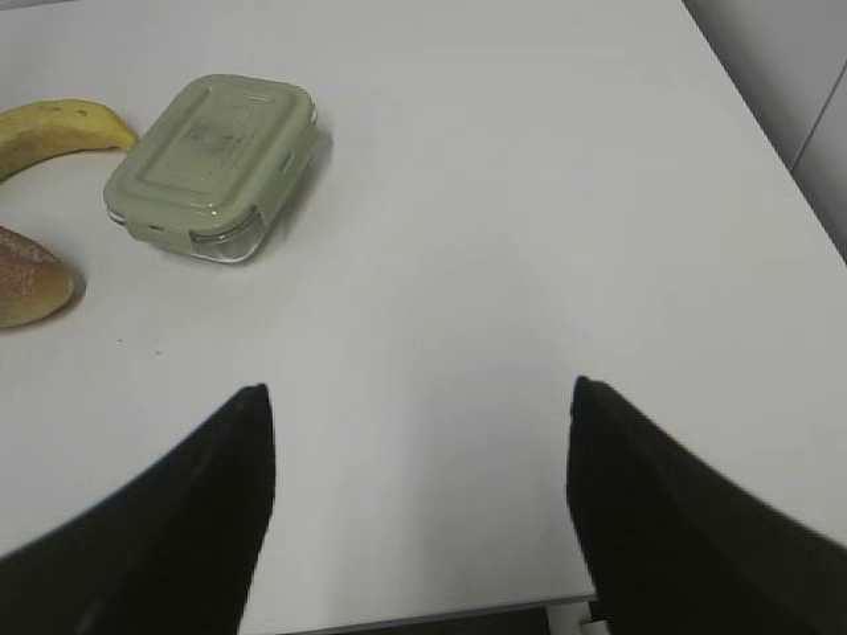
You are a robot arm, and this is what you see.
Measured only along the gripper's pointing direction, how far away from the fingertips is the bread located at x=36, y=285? 26.4 cm
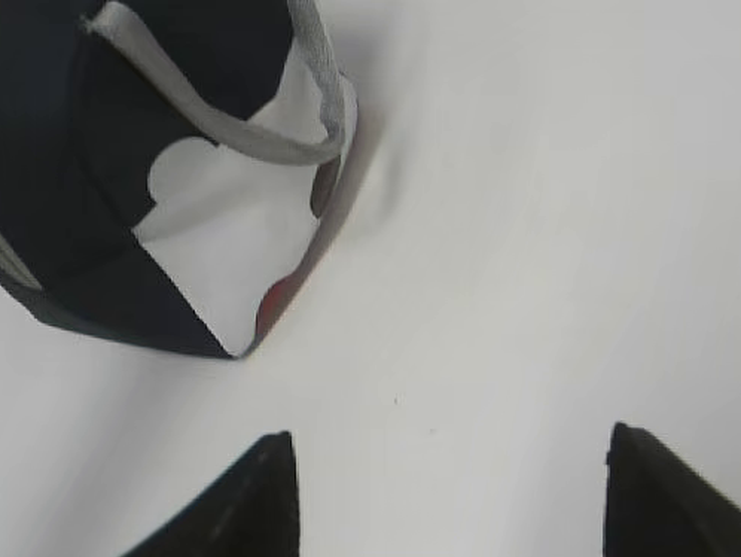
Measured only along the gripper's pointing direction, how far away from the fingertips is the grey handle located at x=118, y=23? 21.1 cm
